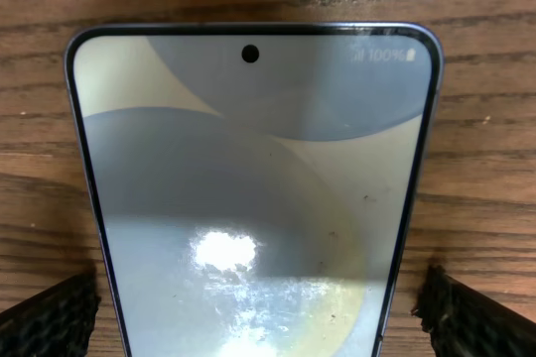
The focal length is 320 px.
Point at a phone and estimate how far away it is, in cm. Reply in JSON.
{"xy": [252, 123], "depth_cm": 6.9}
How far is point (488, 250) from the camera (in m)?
0.091
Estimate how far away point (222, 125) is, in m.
0.069
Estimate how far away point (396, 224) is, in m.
0.078
